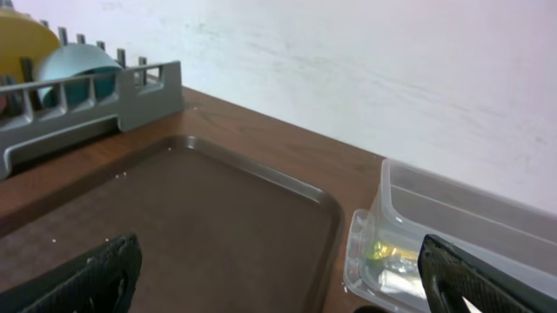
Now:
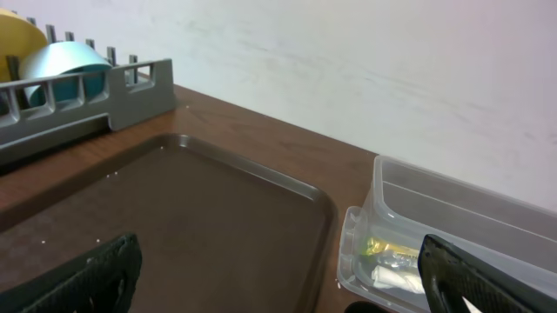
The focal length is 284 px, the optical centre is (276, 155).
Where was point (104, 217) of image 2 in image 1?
[112, 217]
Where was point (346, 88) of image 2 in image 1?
[354, 90]
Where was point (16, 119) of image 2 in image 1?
[29, 120]
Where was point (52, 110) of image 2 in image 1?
[64, 112]
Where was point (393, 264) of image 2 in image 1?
[401, 269]
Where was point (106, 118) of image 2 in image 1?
[116, 119]
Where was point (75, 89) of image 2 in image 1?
[86, 90]
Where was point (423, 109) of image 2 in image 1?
[431, 112]
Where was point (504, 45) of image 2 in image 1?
[515, 48]
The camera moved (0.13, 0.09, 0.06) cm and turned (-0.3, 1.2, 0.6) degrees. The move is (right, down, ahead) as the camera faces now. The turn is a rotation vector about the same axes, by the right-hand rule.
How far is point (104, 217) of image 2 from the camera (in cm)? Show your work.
Same point in image 1: (112, 217)
Lens distortion: small
With the camera's turn undone = (112, 217) rotated by (0.3, -1.2, -0.6) degrees = (105, 218)
Shift in x = 105 - 104 = 1 px, too small to triangulate
Estimated depth ≈ 29.6 cm
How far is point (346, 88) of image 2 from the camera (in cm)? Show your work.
Same point in image 1: (354, 90)
Lens distortion: small
With the camera's turn undone = (354, 90) rotated by (0.3, -1.2, -0.6) degrees = (347, 88)
Shift in x = 347 - 346 = 1 px, too small to triangulate
Estimated depth ≈ 56.2 cm
